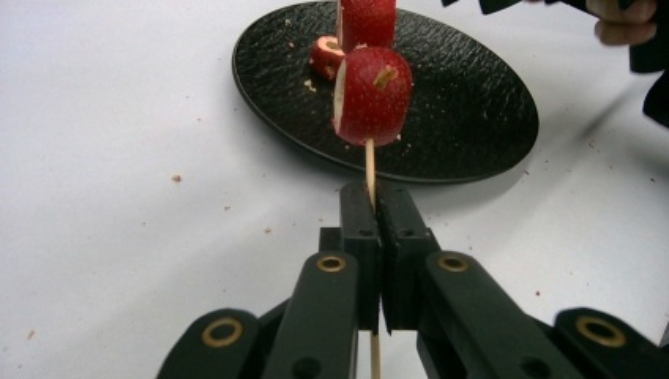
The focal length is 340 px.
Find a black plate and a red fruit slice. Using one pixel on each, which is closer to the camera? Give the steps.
Black plate: pixel (470, 130), depth ≈ 22.2 cm
Red fruit slice: pixel (373, 86), depth ≈ 8.8 cm
Comparison: 8.8 < 22.2
Answer: red fruit slice
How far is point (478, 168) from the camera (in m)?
0.186
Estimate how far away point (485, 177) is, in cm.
18.1
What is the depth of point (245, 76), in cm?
20.5
